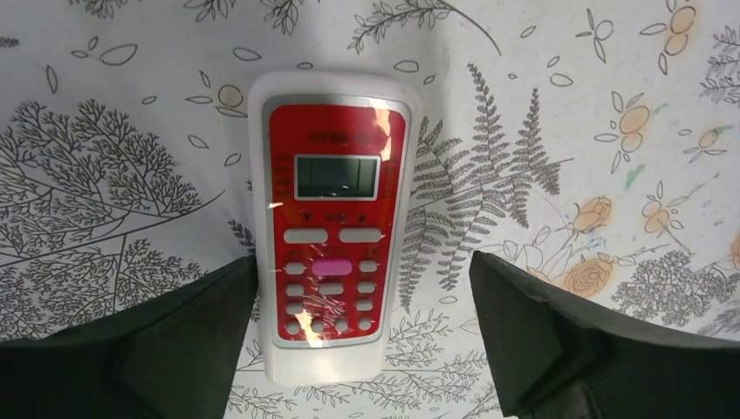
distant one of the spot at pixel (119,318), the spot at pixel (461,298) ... The spot at pixel (461,298).
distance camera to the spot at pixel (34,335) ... 14.8 cm.
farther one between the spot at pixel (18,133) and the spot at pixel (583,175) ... The spot at pixel (583,175).
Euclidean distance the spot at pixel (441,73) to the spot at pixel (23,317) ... 18.2 cm.
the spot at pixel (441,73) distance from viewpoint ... 12.9 cm.
